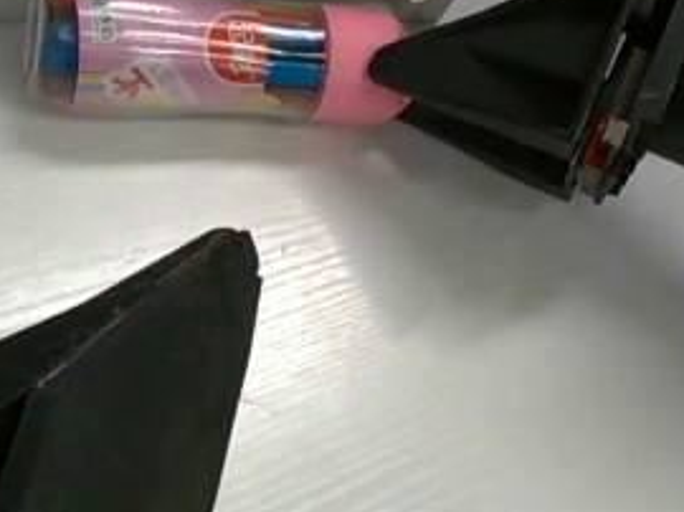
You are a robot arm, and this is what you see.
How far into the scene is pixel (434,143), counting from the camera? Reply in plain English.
39.8 cm or so.

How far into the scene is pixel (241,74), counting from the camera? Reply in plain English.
34.3 cm or so.

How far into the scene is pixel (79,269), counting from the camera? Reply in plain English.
32.6 cm or so.

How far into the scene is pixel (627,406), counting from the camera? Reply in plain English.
37.3 cm or so.

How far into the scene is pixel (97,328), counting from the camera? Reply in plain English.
10.8 cm or so.

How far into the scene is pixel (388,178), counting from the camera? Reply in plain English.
38.2 cm or so.

